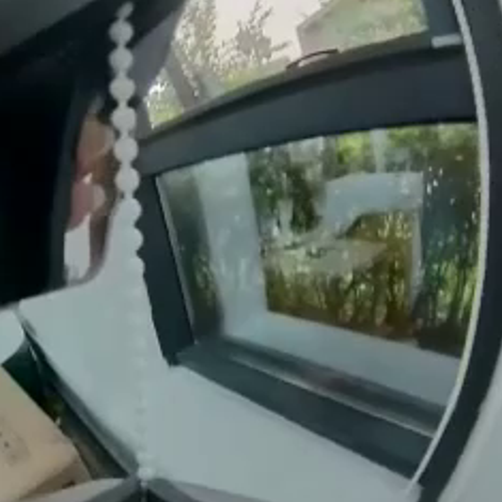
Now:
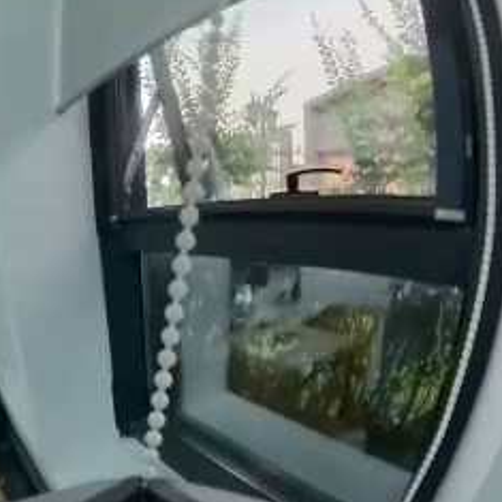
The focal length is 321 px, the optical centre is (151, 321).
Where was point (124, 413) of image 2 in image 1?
[170, 343]
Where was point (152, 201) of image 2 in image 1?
[156, 121]
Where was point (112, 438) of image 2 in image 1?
[160, 369]
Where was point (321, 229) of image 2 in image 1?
[327, 92]
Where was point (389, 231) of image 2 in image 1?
[394, 77]
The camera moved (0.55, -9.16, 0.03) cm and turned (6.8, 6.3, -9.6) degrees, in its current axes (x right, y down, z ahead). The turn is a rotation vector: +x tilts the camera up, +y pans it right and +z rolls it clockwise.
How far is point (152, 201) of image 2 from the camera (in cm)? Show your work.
Match in image 1: (156, 121)
Lens distortion: too large to triangulate
Depth by eye: about 85.2 cm
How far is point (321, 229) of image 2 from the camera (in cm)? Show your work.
Match in image 1: (327, 92)
Lens distortion: too large to triangulate
Depth by eye: about 39.5 cm
